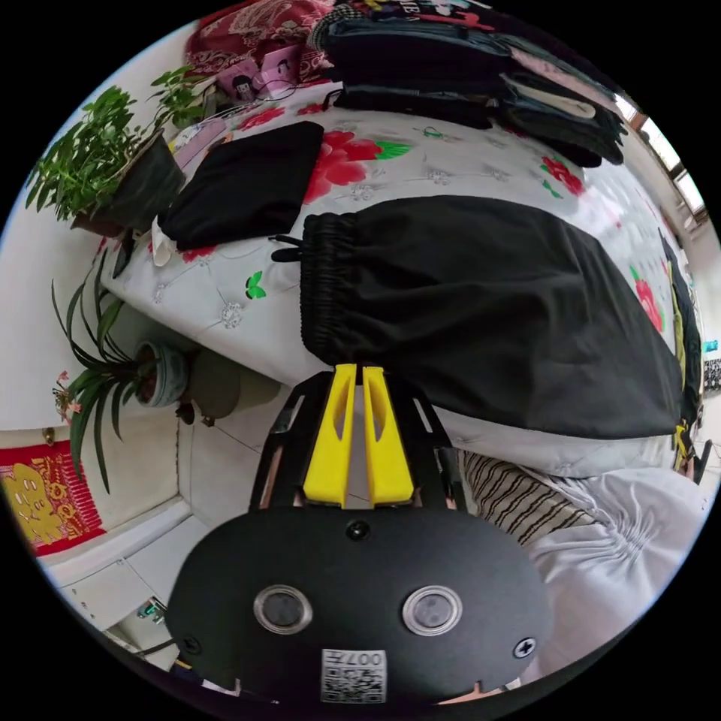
Determine whether the surface at (329, 543) is positioned farther from the camera than the surface at (360, 191). Reply YES or NO.
NO

Determine whether the surface at (207, 253) is positioned farther from the camera than the surface at (454, 420). Reply YES or NO.
YES

Determine whether the surface at (242, 305) is positioned farther from the camera than the surface at (209, 402). Reply YES or NO.
NO

